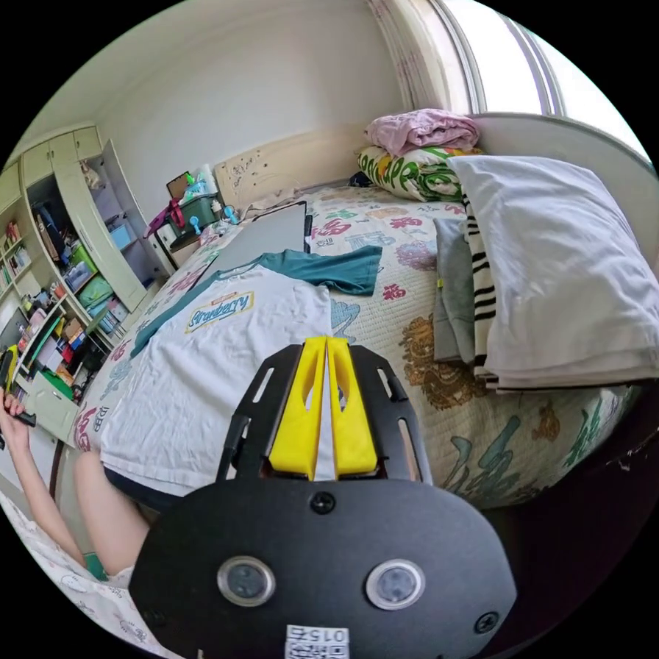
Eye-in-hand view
> Does the spot at pixel (479, 351) appear closer to the camera than the spot at pixel (255, 165) in this picture? (yes/no)
Yes
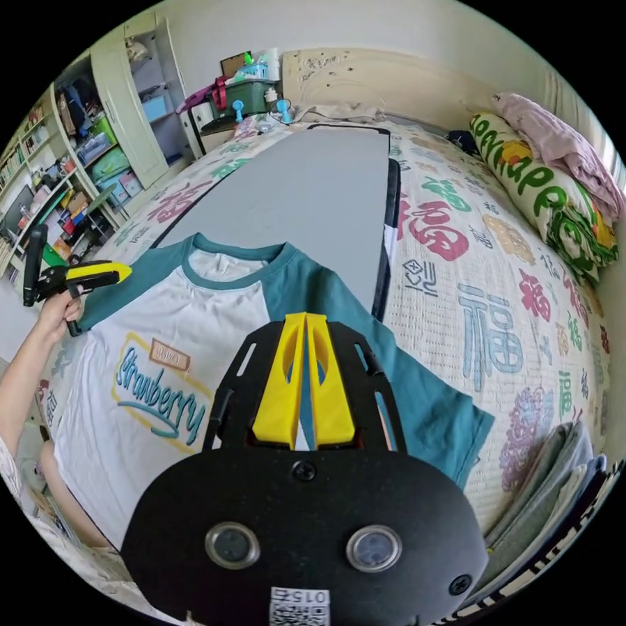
> Does the spot at pixel (314, 196) appear closer to the camera than the spot at pixel (427, 437) in this picture? (yes/no)
No
